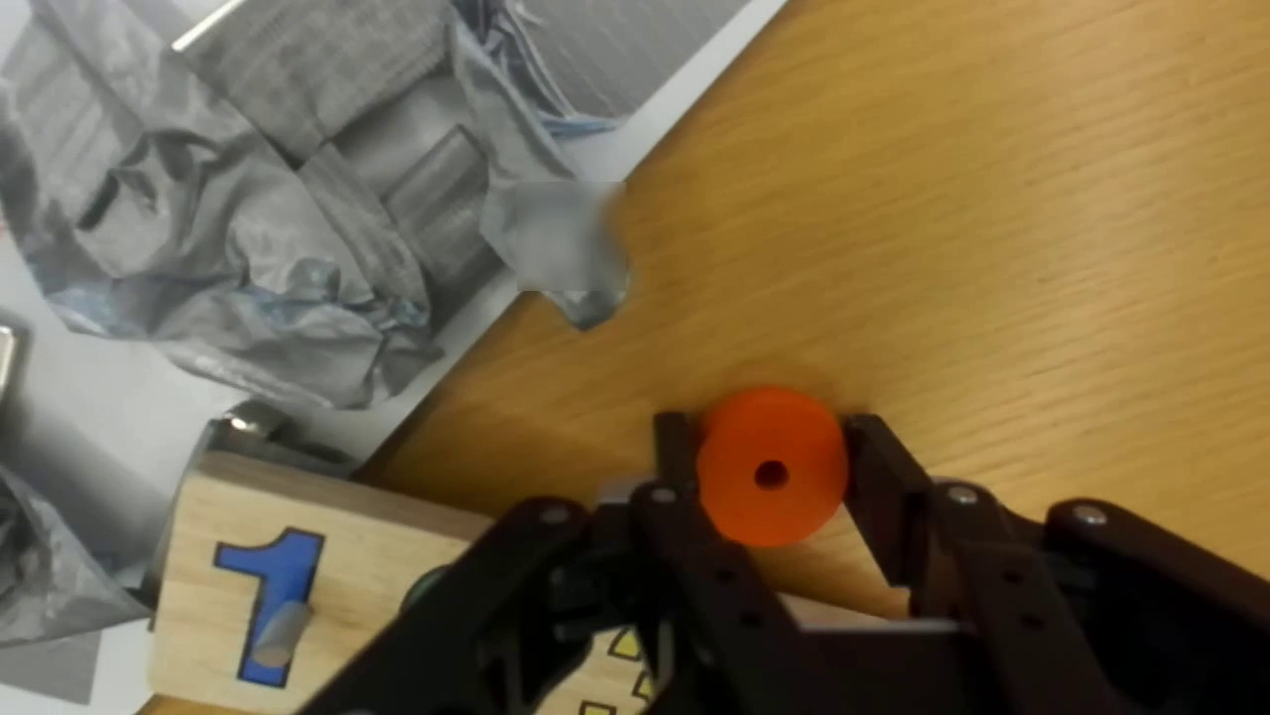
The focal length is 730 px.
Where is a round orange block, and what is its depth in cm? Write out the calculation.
Pixel: (774, 448)
Opposite edges: (772, 387), (772, 545)
Apparent size = 545 − 387 = 158 px
Physical size ≈ 3.6 cm
Distance = focal length × physical size ÷ apparent size = 730 × 3.6 ÷ 158 = 16.6 cm
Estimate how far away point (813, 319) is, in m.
0.161
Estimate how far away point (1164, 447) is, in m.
0.174
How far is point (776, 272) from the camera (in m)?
0.158
